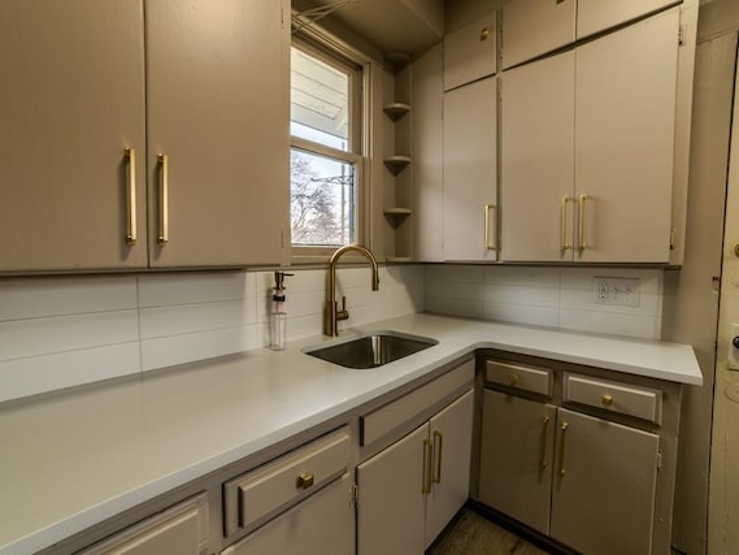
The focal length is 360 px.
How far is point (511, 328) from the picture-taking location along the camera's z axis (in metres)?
1.84

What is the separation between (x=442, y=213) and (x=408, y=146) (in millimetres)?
458

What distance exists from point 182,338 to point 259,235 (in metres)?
0.46

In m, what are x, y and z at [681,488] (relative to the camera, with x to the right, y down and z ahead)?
(1.27, 0.86, 1.48)

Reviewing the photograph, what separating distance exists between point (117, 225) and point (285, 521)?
77 cm

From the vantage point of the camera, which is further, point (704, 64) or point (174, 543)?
point (704, 64)

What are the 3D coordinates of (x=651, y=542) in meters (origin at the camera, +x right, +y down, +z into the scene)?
(0.98, 0.92, 1.26)

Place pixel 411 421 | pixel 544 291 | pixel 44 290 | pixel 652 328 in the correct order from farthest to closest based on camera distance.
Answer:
1. pixel 544 291
2. pixel 652 328
3. pixel 411 421
4. pixel 44 290

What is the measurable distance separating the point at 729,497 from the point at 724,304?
2.41 feet

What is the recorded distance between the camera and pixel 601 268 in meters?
1.67

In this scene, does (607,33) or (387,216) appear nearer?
(607,33)

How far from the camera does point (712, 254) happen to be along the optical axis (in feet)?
4.62

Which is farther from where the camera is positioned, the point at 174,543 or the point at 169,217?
the point at 169,217

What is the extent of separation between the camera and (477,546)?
1541 mm

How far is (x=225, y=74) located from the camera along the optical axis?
0.96 metres

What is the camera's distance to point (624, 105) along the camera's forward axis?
135 cm

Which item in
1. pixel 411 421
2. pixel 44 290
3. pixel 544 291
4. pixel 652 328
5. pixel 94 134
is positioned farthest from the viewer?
pixel 544 291

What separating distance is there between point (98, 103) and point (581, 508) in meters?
1.97

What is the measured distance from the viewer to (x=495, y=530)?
1621 millimetres

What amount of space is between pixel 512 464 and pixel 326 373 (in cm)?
98

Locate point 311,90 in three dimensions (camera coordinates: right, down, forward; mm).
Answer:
(-281, -893, 1713)

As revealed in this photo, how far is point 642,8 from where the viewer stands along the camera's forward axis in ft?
4.28

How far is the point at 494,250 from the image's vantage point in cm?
172
